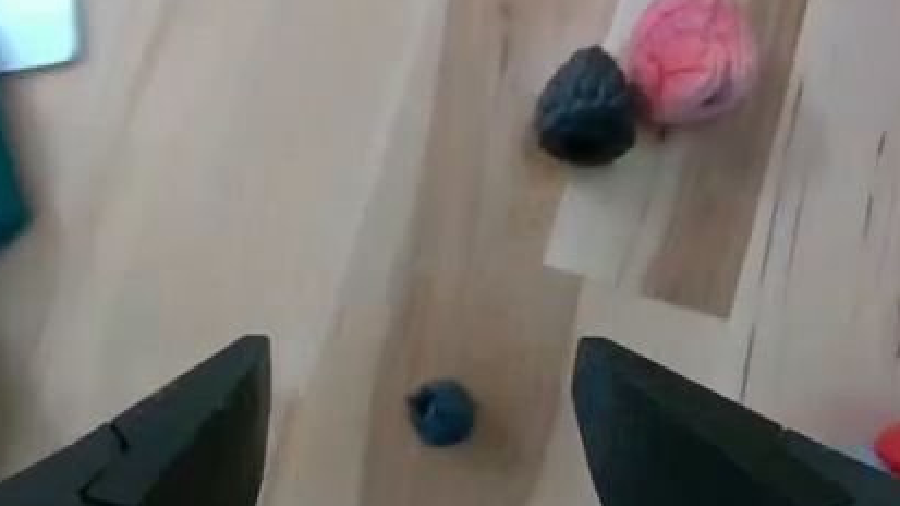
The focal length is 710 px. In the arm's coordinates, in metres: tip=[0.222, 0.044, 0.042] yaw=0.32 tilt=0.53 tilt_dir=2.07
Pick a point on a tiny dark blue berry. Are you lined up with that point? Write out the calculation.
Tiny dark blue berry: at (439, 413)
Where the gripper would land: (443, 373)
Gap right in the image ≈ -0.001 m
Gap up in the image ≈ -0.008 m
Image right, in the arm's axes = (cos(yaw), sin(yaw)) = (cos(0.32), sin(0.32)) = (0.949, 0.315)
Image up, in the arm's axes = (-sin(yaw), cos(yaw)) = (-0.315, 0.949)
Move = gap right × image right + gap up × image up = -0.001 × (0.949, 0.315) + (-0.008) × (-0.315, 0.949) = (0.002, -0.008) m
Goal = tip + move = (0.222, 0.044) + (0.002, -0.008) = (0.224, 0.036) m
Length of the move = √(0.002² + (-0.008)²) = 0.008 m
Lined up (within 0.02 m)? 0.008 < 0.02, so yes
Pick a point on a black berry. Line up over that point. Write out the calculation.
Black berry: at (585, 105)
Where the gripper would land: (443, 373)
Gap right in the image ≈ 0.033 m
Gap up in the image ≈ 0.059 m
Image right, in the arm's axes = (cos(yaw), sin(yaw)) = (cos(0.32), sin(0.32)) = (0.949, 0.315)
Image up, in the arm's axes = (-sin(yaw), cos(yaw)) = (-0.315, 0.949)
Move = gap right × image right + gap up × image up = 0.033 × (0.949, 0.315) + 0.059 × (-0.315, 0.949) = (0.013, 0.066) m
Goal = tip + move = (0.222, 0.044) + (0.013, 0.066) = (0.235, 0.110) m
Length of the move = √(0.013² + 0.066²) = 0.067 m
Lined up already (within 0.02 m)? 0.067 ≥ 0.02, so no
